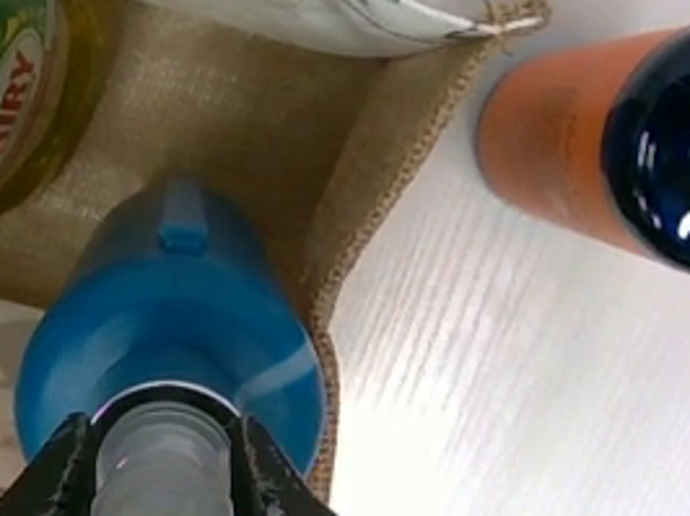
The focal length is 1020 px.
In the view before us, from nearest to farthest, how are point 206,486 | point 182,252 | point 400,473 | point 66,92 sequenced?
point 206,486 < point 182,252 < point 66,92 < point 400,473

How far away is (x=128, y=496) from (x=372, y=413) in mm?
243

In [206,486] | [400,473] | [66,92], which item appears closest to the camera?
[206,486]

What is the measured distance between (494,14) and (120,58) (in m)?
0.175

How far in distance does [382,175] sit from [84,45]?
148mm

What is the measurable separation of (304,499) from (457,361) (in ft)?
0.854

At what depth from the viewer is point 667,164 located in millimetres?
222

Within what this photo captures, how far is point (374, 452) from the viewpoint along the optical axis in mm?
366

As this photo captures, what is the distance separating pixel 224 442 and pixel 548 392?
250 millimetres

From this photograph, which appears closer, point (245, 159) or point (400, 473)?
point (245, 159)

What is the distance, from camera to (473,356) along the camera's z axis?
1.198 ft

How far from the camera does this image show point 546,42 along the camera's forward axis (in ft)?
1.161

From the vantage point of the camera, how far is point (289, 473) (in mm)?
118

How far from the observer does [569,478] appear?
375mm

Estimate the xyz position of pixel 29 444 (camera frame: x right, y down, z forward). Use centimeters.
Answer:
(-5.4, 3.2, 16.8)

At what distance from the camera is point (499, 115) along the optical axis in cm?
32.7

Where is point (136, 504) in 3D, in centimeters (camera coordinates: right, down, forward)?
(-2.6, 3.1, 12.4)

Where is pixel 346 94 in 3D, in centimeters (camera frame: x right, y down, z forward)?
(0.0, -5.4, 34.4)

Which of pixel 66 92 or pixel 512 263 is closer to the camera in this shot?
pixel 66 92

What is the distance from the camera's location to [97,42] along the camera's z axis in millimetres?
332

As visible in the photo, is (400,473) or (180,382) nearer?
(180,382)

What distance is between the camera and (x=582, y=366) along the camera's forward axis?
370 millimetres

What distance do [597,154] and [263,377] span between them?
0.105 meters
